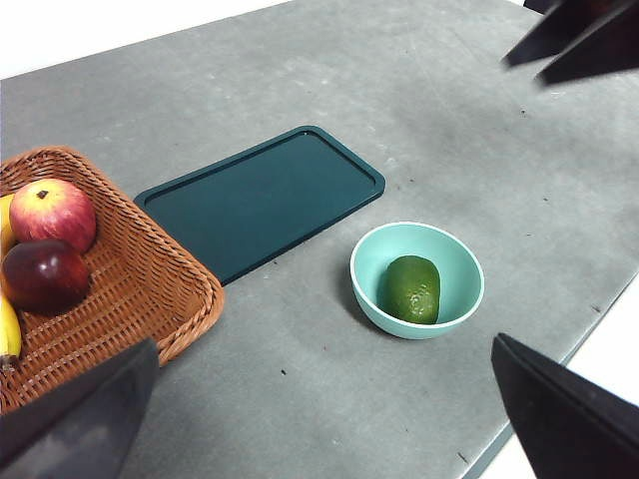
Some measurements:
Moving straight along its axis, the tool tip reaches the level of the red apple-like fruit seen at (50, 209) after 29 centimeters.
In the gripper's forward direction, the gap from the tips to the dark rectangular tray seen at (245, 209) measures 40 centimeters.
The side-to-side move that centers the gripper on the banana seen at (10, 326) is 26 centimeters to the left.
The separation between the fingertips and the pale teal bowl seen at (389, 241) measures 35 centimeters.
The distance from the camera to the banana seen at (10, 326) is 37 centimeters.
Measured left/right from the fingertips, the dark rectangular tray sits 10 centimeters to the left.
Relative to the jaws, the side-to-side position of the red apple-like fruit seen at (50, 209) is 25 centimeters to the left.
